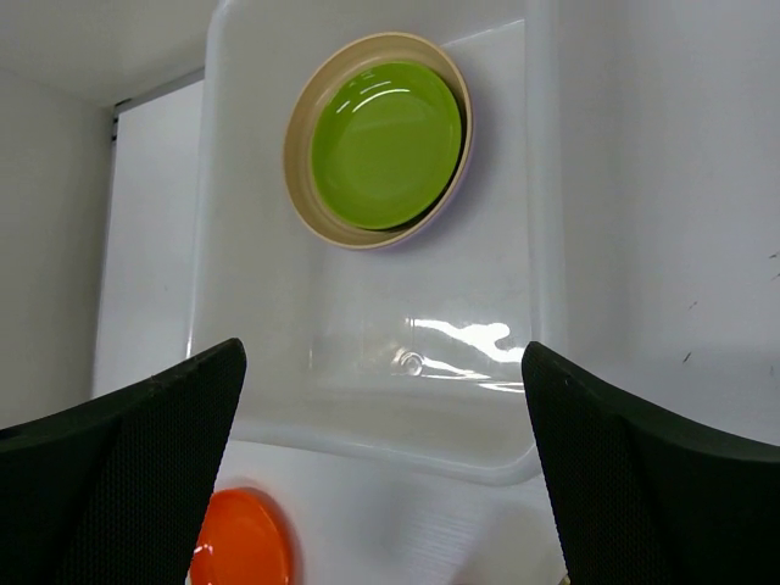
Q1. Determine the physical width of the lime green plate at (385, 145).
A1. 5.9 inches

Q2. What depth does the camera see the lime green plate at (385, 145) at?
A2. 17.1 inches

